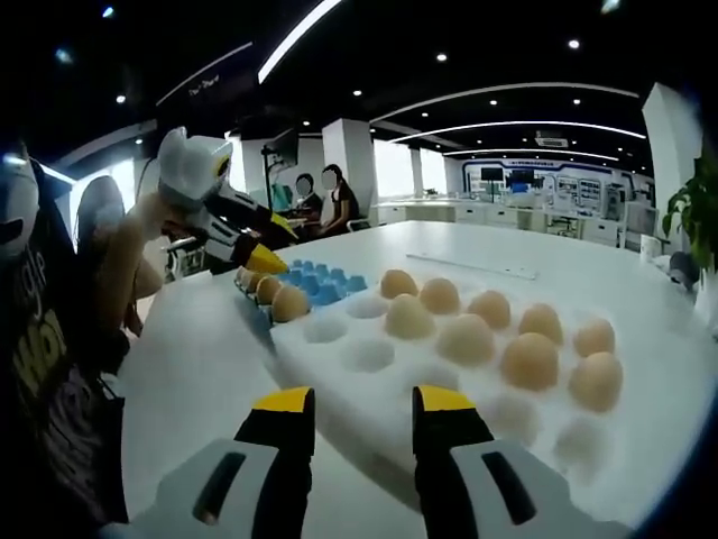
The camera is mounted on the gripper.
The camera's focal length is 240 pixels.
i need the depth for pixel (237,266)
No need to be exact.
approx. 0.61 meters
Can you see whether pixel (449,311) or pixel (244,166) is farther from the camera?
pixel (244,166)
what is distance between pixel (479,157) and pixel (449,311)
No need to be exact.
approx. 7.02 meters
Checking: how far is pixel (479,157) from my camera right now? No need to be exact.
approx. 5.45 meters
